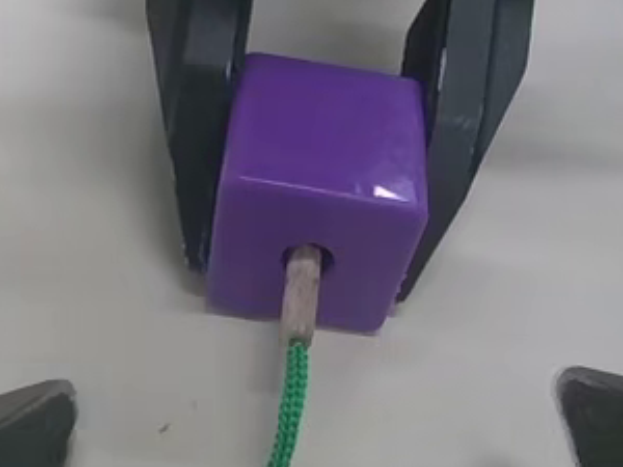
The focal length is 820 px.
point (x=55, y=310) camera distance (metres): 0.117
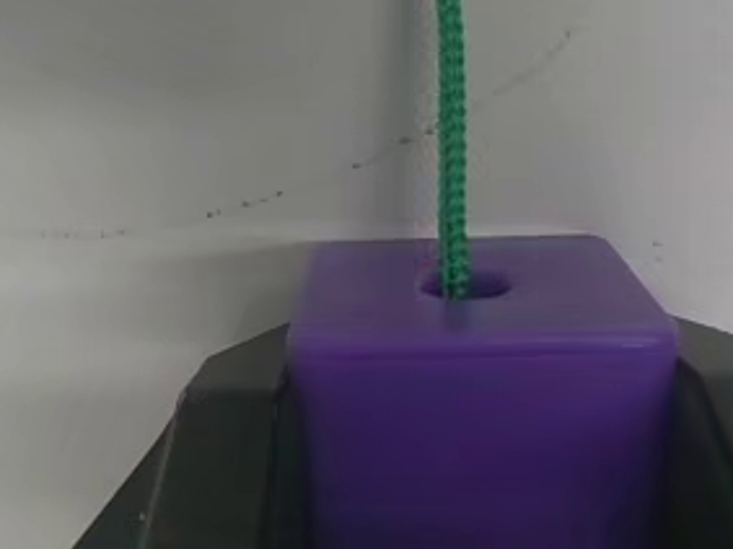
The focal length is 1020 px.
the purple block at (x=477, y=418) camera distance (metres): 0.076
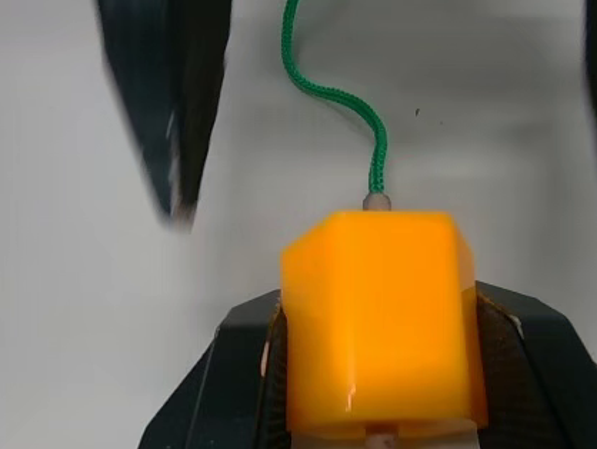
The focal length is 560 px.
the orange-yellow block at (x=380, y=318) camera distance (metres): 0.075
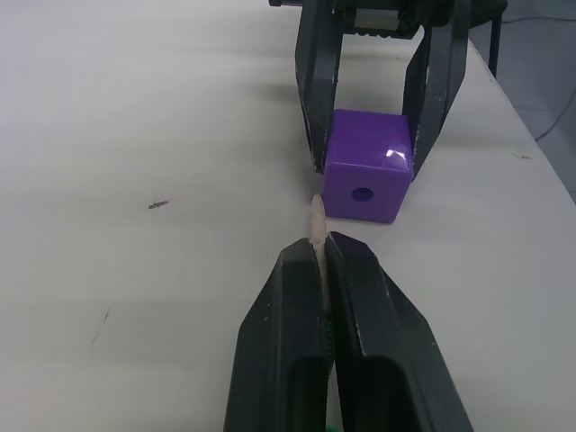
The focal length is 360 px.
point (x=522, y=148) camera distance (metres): 0.149
